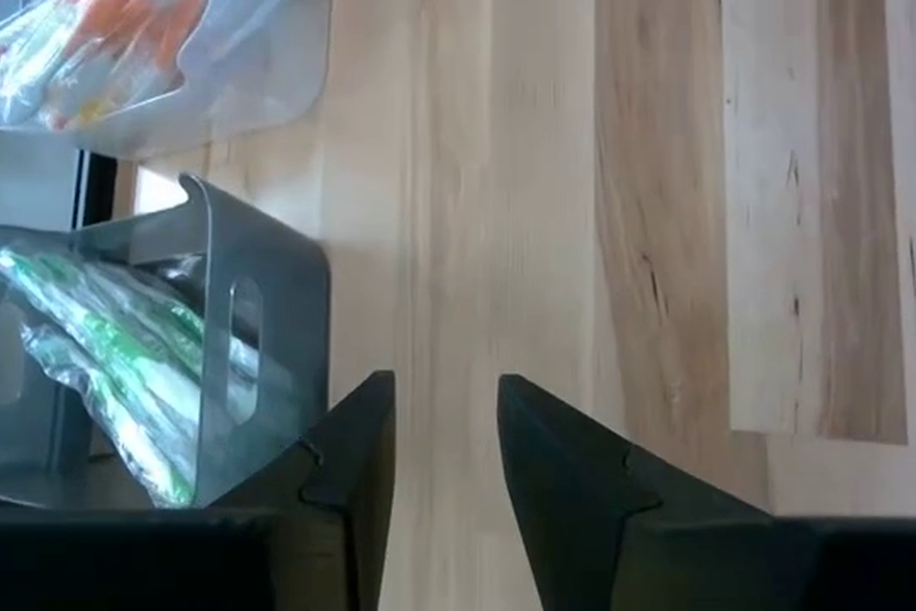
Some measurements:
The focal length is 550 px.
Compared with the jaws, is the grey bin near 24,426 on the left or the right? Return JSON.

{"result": "left"}

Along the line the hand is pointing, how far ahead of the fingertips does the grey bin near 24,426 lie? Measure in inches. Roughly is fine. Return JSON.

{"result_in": 7}

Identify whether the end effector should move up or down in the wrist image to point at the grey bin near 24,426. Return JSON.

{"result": "down"}

